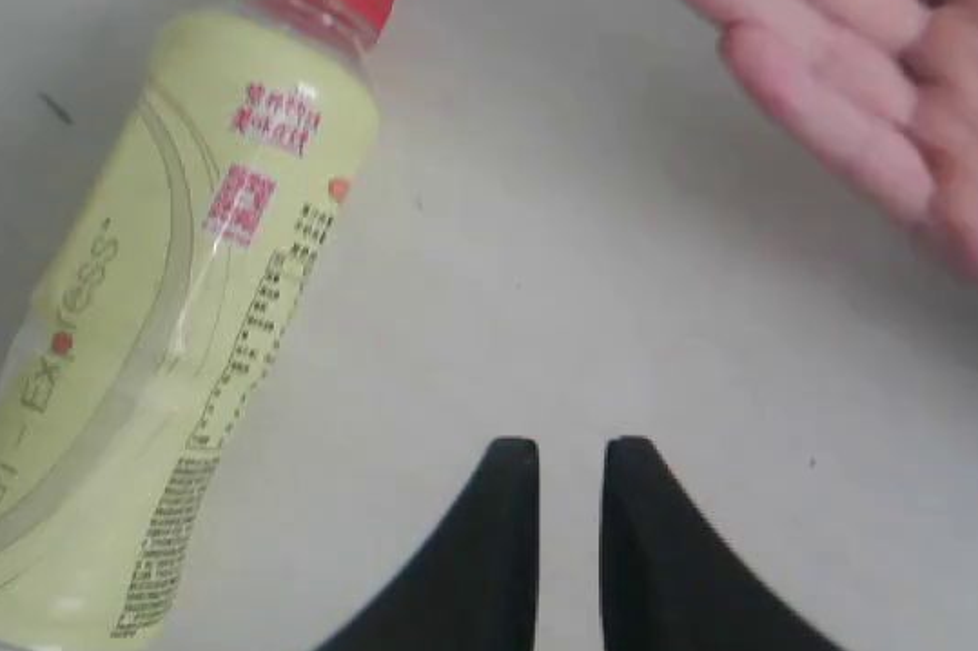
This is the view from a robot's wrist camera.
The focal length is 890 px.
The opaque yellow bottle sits 135 mm from the gripper's fingertips.
